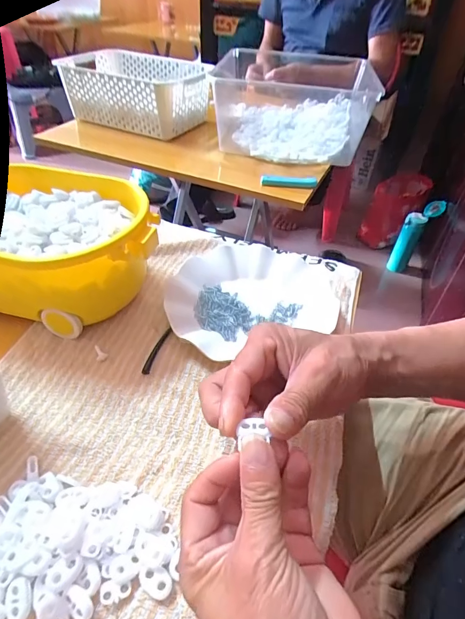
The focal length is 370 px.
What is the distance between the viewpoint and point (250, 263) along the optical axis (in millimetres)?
463

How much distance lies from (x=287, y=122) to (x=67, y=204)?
60.2 cm

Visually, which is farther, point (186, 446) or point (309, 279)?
point (309, 279)

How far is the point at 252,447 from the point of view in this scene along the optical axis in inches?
7.99

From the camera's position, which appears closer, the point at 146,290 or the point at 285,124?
the point at 146,290

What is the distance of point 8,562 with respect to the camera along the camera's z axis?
230mm

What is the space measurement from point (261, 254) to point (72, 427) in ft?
0.95

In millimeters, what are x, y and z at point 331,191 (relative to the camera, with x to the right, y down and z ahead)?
(346, -415, 1302)

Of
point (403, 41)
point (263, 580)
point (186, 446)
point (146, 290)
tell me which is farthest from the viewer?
point (403, 41)

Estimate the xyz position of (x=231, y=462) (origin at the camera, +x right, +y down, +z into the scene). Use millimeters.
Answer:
(-1, 88, 213)

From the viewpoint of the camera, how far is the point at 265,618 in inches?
6.39

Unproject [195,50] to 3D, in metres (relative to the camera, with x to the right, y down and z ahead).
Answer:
(-0.176, -1.228, 1.759)

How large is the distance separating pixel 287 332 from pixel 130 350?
0.592 feet

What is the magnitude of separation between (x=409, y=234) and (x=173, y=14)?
6.307 feet

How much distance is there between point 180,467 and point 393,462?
8.36 inches

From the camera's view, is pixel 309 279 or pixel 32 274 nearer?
pixel 32 274

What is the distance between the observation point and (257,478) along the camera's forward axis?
19.7 centimetres

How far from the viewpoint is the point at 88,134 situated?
82.3 cm

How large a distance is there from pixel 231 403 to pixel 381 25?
4.976 ft

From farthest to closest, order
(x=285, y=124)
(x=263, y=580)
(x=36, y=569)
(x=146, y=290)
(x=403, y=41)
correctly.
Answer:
1. (x=403, y=41)
2. (x=285, y=124)
3. (x=146, y=290)
4. (x=36, y=569)
5. (x=263, y=580)

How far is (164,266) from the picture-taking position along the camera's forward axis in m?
0.47

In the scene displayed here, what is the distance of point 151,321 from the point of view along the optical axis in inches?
15.74

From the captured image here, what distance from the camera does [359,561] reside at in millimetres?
360
